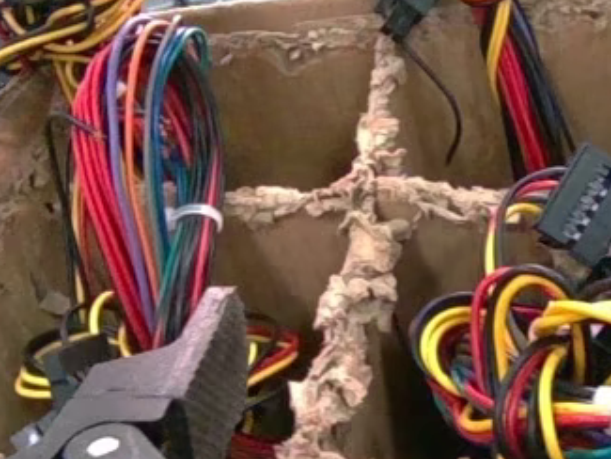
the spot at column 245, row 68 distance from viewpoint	28 centimeters.
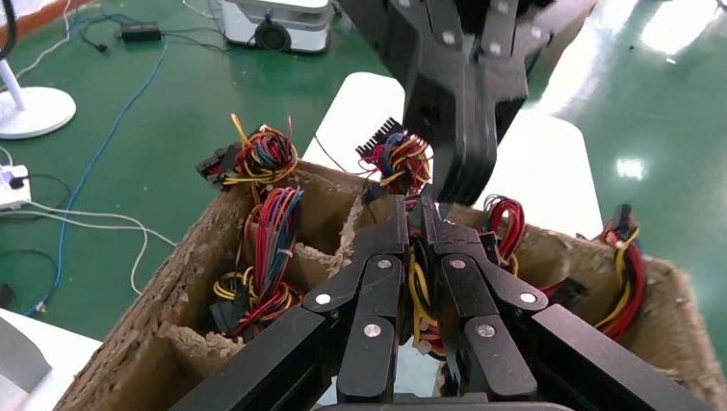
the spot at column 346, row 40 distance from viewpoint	267 centimeters.
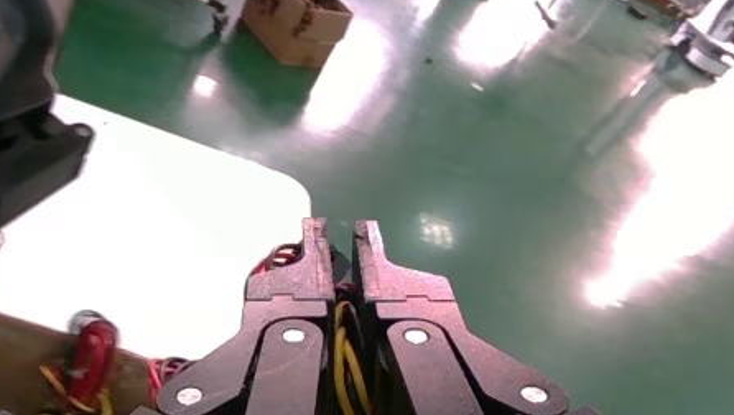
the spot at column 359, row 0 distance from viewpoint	407 centimeters.
